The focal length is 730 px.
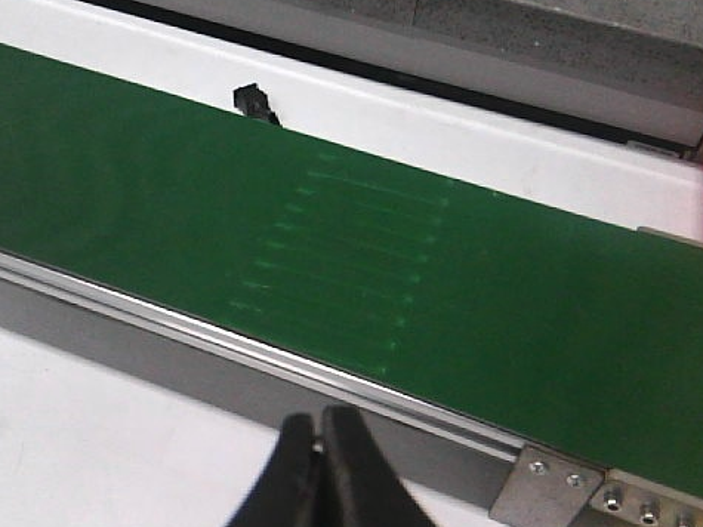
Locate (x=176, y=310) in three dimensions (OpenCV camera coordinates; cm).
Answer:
(-8.1, 2.2, 33.3)

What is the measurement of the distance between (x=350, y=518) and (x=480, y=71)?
1.721 ft

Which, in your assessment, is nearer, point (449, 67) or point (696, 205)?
point (696, 205)

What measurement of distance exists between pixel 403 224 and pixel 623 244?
0.116m

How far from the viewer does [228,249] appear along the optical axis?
36.1 centimetres

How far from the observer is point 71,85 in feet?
1.439

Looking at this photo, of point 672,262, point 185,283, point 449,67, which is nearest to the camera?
point 185,283

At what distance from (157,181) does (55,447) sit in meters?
0.146

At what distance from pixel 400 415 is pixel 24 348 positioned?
211mm

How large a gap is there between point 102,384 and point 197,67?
0.991 feet

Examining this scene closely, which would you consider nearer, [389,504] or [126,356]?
[389,504]

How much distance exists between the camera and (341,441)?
0.099 metres

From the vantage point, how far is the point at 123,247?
13.94 inches

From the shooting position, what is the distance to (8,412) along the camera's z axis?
0.365m

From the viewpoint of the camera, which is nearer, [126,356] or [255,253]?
[255,253]

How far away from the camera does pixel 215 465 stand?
1.177 feet

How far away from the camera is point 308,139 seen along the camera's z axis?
0.426 m

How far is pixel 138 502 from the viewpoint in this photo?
1.125 ft

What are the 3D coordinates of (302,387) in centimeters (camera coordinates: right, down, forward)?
(-2.3, 5.9, 34.7)

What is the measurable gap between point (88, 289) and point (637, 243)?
0.281 meters

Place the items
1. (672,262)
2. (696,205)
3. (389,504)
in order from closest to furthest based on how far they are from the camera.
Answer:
(389,504)
(672,262)
(696,205)

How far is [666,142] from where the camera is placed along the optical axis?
564 millimetres

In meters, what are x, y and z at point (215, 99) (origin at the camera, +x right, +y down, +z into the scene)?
(-0.105, -0.126, 0.560)
